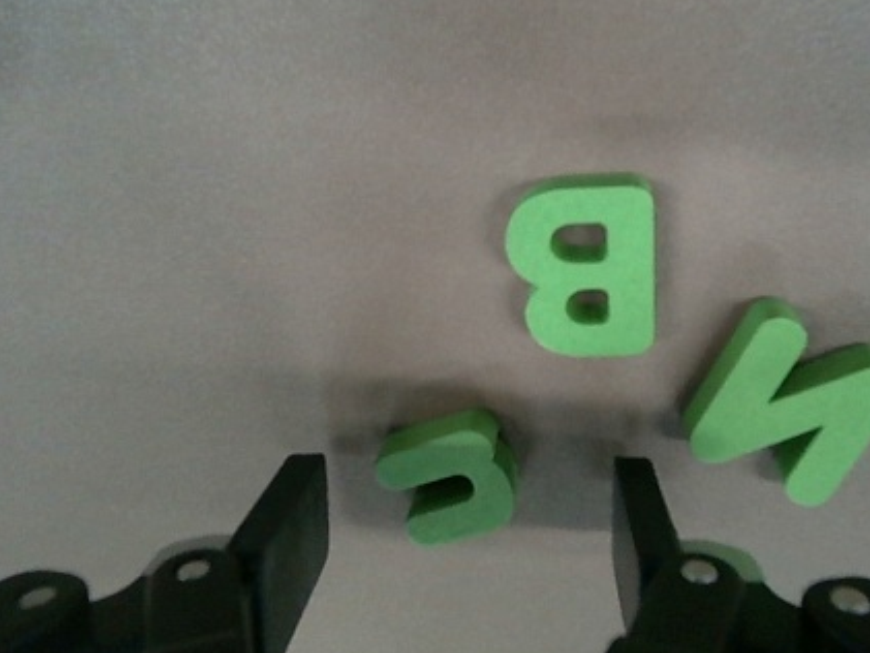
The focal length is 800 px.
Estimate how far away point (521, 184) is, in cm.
14.1
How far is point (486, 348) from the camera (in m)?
0.152
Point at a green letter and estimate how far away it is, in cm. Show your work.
Location: (589, 306)
Edges: (580, 176), (580, 356)
Size in pixels = 356 - 176 = 180 px
Actual size: about 3.2 cm
Depth = focal length * actual size / size in pixels = 800 * 3.2 / 180 = 14.2 cm
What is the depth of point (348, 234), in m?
0.146
